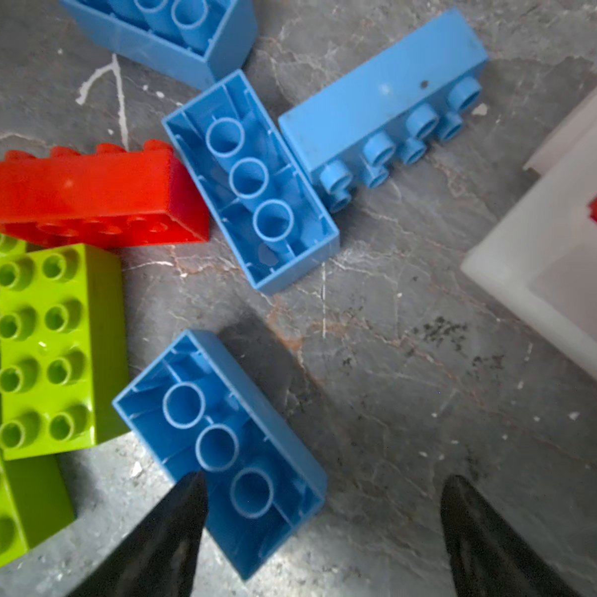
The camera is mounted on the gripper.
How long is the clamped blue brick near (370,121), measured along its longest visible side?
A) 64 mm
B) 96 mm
A

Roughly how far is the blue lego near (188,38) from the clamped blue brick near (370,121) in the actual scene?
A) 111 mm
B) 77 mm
B

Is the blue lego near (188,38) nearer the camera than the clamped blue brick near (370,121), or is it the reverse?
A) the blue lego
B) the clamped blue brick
B

